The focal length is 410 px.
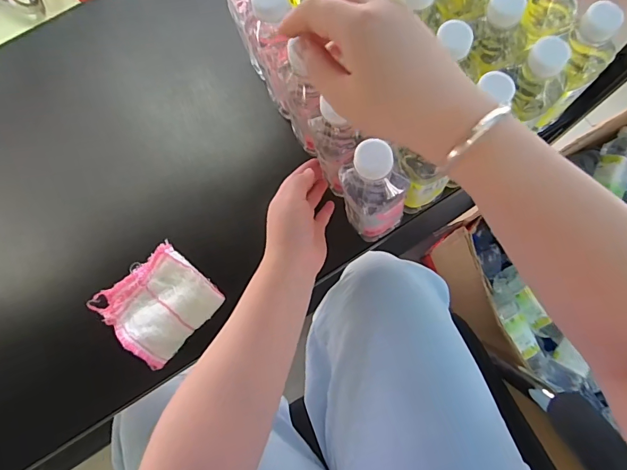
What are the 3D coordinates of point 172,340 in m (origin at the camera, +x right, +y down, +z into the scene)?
(-0.151, 0.115, 0.463)

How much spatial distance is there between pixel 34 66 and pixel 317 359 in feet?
1.74

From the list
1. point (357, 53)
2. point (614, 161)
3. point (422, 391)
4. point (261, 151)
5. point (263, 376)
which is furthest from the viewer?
point (614, 161)

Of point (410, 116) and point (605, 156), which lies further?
point (605, 156)

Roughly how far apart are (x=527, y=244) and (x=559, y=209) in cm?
2.9

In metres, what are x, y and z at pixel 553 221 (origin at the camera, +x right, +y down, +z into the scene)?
(0.142, -0.008, 0.226)

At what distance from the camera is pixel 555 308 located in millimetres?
245

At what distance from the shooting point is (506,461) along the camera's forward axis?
1.387 feet

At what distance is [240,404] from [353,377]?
198mm

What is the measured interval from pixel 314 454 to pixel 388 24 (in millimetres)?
504

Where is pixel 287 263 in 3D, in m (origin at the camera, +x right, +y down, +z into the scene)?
(-0.022, 0.026, 0.370)

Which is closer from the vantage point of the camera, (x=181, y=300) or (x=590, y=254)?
(x=590, y=254)

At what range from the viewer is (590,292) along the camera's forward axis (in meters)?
0.23

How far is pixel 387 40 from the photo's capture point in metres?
0.21

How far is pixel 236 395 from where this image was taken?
1.037 feet

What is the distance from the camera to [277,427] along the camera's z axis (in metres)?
0.53

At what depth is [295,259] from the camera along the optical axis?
0.38 metres

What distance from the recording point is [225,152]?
52.2 centimetres

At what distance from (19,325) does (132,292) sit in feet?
0.54

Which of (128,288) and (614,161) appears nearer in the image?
(128,288)

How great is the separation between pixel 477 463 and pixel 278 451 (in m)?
0.23

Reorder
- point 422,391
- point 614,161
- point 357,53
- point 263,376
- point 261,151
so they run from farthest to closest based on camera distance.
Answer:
point 614,161 → point 261,151 → point 422,391 → point 263,376 → point 357,53

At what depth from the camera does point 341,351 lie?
498mm
